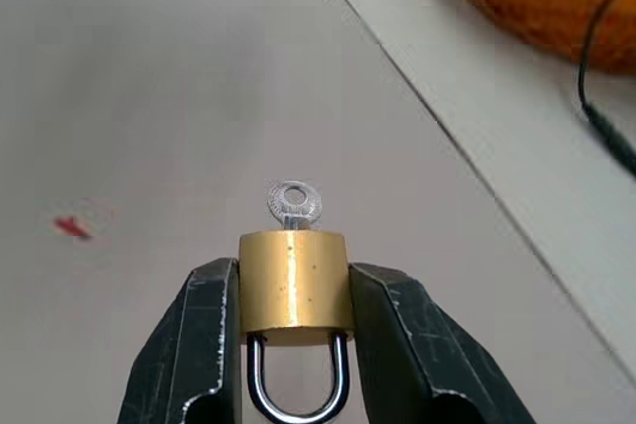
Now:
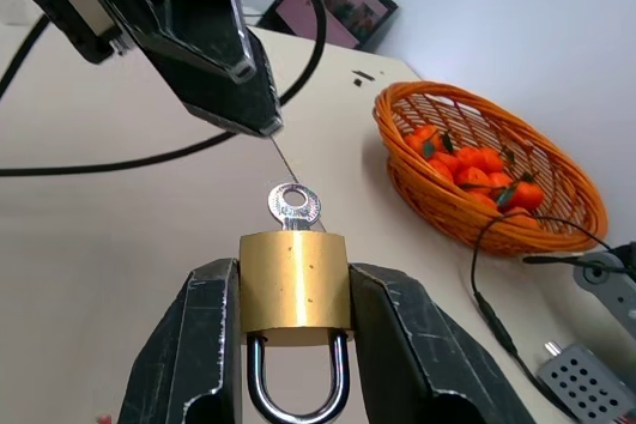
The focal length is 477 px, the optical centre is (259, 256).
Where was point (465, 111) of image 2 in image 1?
out of view
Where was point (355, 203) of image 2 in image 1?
[413, 12]
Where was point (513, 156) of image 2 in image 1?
out of view
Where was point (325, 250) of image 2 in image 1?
moved
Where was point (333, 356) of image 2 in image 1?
on the gripper
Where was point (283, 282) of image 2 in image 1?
moved
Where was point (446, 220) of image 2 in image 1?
[540, 22]
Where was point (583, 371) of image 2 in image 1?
out of view
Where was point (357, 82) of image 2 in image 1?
out of view
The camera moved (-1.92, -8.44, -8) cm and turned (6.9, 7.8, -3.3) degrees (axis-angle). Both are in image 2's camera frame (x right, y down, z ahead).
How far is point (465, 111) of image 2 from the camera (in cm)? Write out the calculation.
Match in image 1: out of view, so can't triangulate
Depth by eye: about 62.9 cm
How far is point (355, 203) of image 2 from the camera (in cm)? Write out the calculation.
Match in image 1: (413, 12)
Lens distortion: small
Without the rotation = (413, 12) rotated by (-6.9, -7.8, 3.3) degrees = (349, 94)
Shift in y = 94 - 203 = -109 px
Pixels from centre = 94 - 256 = -162 px
Depth = (focal length * move down - pixels from centre * move ahead) / shift = (477 * (-8.44) - (-162) * (-8)) / (-109) = (-4025.88 - 1296) / (-109) = -5321.88 / (-109) = 48.8 cm
